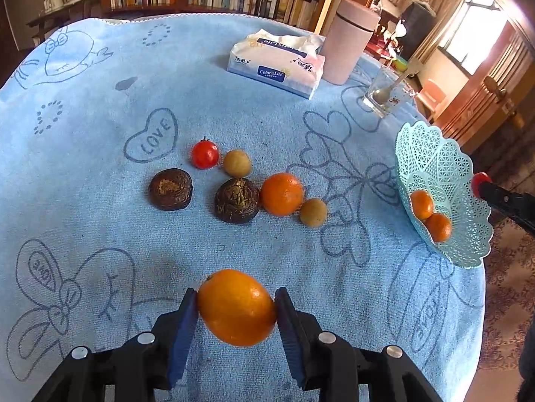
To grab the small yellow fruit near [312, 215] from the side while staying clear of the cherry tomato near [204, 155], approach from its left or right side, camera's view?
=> Right.
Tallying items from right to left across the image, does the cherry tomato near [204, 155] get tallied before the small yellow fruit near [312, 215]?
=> No.
